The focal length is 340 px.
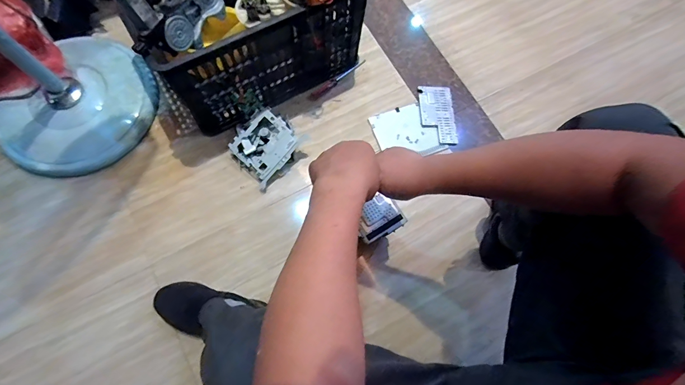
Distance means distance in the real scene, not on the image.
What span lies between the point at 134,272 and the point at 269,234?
329 mm

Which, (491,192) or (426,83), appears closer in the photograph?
(491,192)

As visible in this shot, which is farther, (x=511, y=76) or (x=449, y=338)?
(x=511, y=76)

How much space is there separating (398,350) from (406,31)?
895 millimetres

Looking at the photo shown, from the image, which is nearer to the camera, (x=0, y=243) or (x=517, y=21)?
(x=0, y=243)

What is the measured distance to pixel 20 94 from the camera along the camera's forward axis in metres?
0.87

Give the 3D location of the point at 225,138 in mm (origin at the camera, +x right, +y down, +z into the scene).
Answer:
(-319, -147, 913)

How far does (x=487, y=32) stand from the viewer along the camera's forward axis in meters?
1.12

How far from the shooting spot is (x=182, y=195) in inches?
32.78

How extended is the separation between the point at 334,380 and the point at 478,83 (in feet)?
3.29

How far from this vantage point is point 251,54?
0.73 meters

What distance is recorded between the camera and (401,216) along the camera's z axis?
67.0 cm

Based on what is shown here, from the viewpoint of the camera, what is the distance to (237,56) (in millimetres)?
713

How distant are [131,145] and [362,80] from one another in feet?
2.13

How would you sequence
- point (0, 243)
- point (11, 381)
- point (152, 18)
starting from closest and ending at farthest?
point (152, 18), point (11, 381), point (0, 243)

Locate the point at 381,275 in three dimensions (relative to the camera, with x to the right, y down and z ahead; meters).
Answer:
(0.095, 0.199, 0.810)

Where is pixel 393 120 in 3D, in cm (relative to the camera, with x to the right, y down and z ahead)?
(14.2, -19.9, 92.8)

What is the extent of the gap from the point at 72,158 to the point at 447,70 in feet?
3.44

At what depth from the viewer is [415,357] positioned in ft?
2.45

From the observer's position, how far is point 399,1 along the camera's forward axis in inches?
42.07

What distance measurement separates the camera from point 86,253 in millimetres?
803

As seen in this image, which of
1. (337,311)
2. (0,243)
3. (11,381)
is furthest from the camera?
(0,243)

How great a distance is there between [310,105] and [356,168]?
63.0 cm
